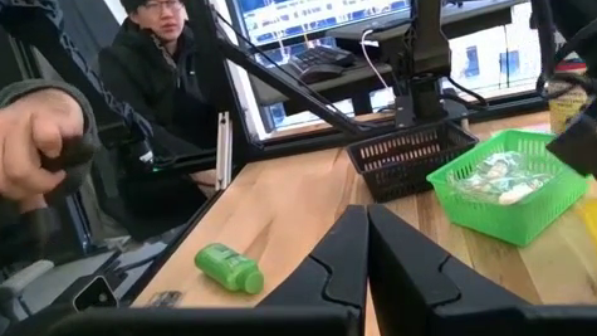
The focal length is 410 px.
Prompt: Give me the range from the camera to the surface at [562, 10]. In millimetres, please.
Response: 265

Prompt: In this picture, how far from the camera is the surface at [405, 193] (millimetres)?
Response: 528

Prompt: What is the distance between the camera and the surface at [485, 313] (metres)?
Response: 0.042

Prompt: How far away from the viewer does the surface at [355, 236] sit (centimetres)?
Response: 8.4

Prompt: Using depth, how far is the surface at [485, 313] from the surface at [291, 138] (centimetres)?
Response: 81.0

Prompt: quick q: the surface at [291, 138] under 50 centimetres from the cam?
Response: No

